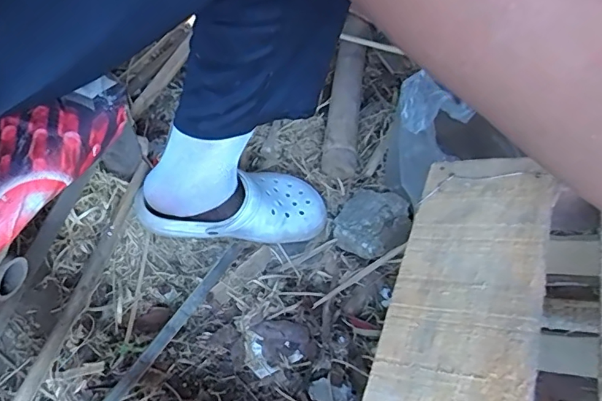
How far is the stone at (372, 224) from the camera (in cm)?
70.2
